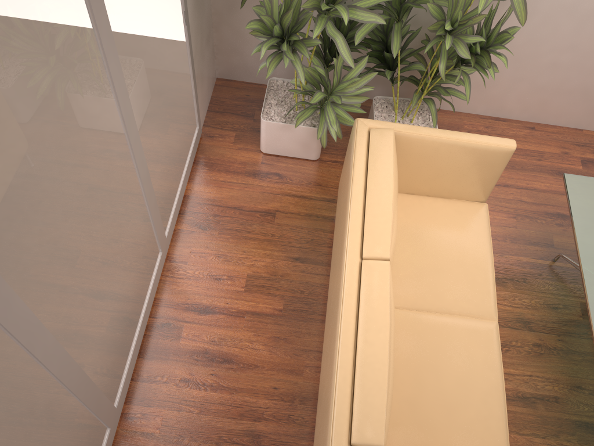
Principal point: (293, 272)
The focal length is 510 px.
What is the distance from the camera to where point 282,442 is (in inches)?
104

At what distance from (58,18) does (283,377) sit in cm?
196

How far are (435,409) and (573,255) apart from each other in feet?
5.62

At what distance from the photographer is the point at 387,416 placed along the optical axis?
1910mm

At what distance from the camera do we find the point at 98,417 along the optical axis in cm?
230

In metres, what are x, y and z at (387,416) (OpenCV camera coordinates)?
(0.35, 0.54, 1.92)

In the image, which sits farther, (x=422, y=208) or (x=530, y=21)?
(x=530, y=21)

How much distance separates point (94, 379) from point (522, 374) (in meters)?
2.27

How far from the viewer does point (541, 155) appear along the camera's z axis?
12.4 ft

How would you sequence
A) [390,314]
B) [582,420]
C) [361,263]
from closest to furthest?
[390,314] < [361,263] < [582,420]

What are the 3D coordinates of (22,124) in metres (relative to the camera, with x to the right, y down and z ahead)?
(-0.73, -0.40, 1.39)

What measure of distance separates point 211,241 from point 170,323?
0.59 m

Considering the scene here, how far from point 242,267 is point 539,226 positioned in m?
2.01

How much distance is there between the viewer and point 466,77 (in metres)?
2.95

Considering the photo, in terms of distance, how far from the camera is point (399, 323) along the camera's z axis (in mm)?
2574

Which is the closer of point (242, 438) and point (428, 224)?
point (242, 438)

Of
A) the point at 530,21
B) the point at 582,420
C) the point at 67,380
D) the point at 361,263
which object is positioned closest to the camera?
the point at 67,380

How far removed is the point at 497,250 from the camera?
3.32 metres

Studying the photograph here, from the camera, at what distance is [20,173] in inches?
55.4

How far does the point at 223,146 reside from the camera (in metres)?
3.60

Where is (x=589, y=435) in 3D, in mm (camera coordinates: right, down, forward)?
(1597, 877, 2766)

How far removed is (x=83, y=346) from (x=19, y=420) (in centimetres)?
46

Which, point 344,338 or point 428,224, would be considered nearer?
point 344,338
